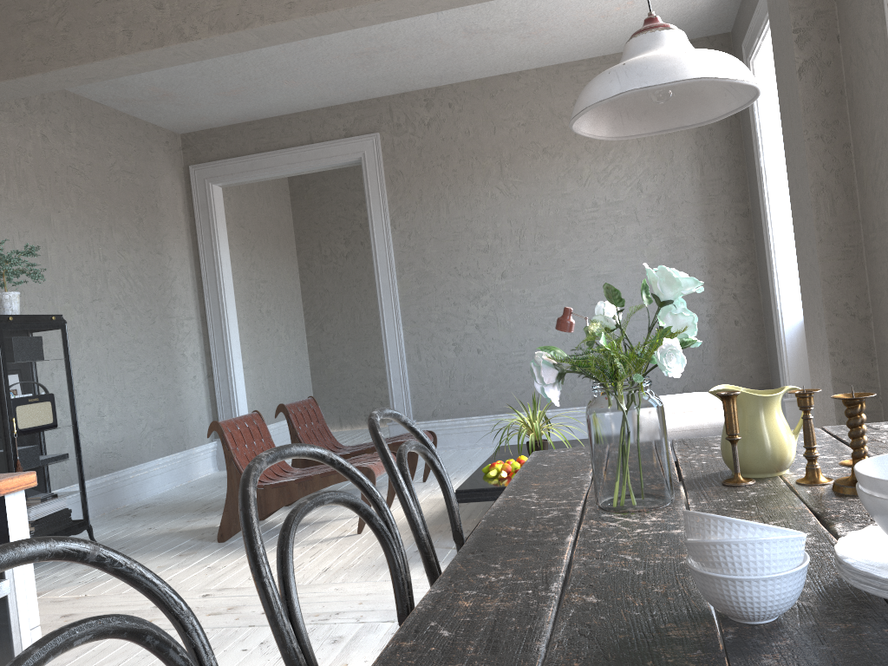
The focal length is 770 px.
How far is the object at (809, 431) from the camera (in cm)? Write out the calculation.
Edges: (812, 388), (814, 485)
Real span ≈ 17.0 cm
Apparent span = √((814 − 812)² + (485 − 388)²) = 97 px
Depth = focal length × real span / apparent span = 770 × 17.0 / 97 = 134.9 cm
